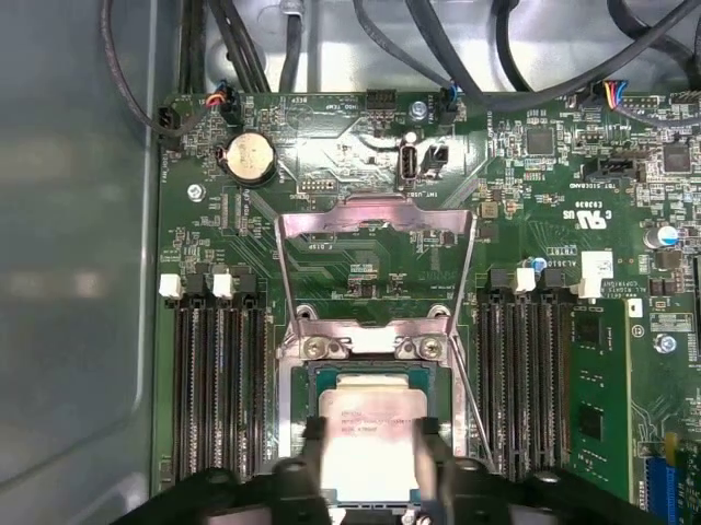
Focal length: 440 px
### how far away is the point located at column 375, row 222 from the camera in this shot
around 18.0 cm

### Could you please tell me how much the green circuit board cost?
I'm sorry, but the photo doesn't show what the board cost.

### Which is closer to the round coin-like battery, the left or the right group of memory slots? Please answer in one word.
Left

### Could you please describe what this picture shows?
A green computer motherboard sits in a metal case, with an open processor socket, memory slots on both sides, cables along the top and dark gripper fingers at the bottom edge.

